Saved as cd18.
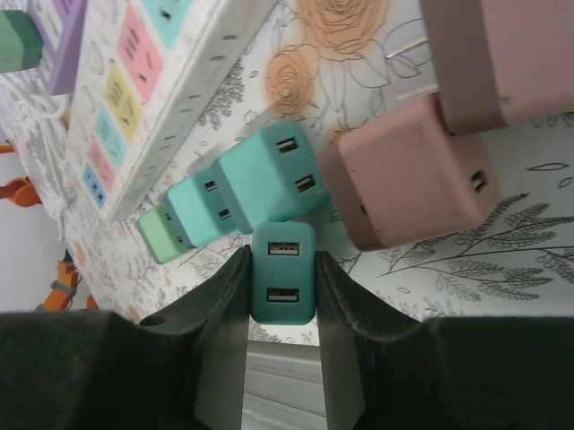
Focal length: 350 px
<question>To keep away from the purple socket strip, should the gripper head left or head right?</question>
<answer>right</answer>
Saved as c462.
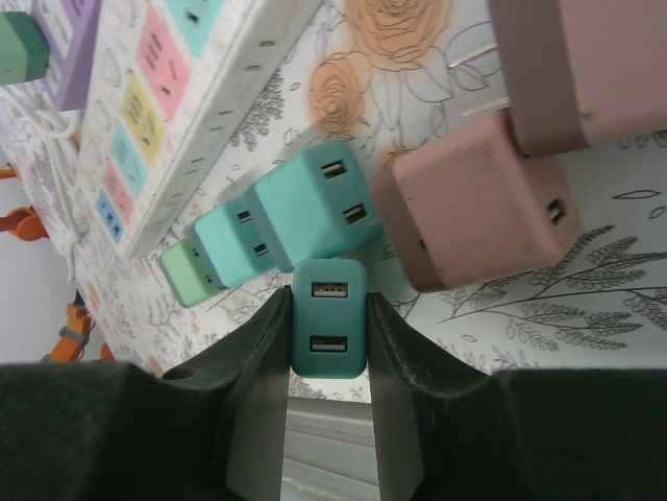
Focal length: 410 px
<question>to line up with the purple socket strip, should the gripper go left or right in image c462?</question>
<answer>left</answer>
